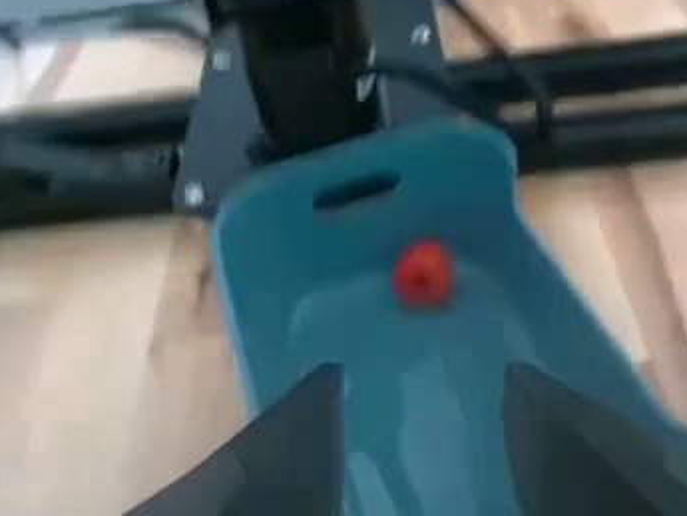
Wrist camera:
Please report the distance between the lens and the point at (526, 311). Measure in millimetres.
225 mm
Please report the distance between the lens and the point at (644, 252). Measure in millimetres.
253 mm
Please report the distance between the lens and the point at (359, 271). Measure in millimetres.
251 mm
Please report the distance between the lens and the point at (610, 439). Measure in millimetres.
74 mm
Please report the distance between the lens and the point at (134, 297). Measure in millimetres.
278 mm
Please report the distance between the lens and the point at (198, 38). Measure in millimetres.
414 mm
